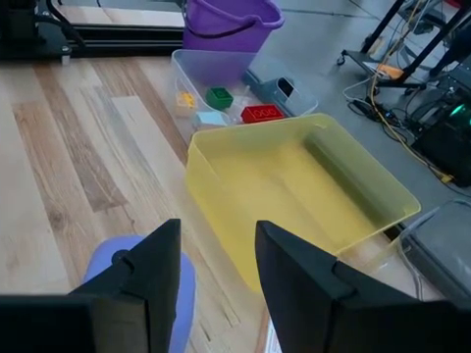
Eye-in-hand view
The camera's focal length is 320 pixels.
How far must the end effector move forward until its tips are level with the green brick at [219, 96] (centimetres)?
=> 43.2 cm
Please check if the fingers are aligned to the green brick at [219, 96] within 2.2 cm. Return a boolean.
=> false
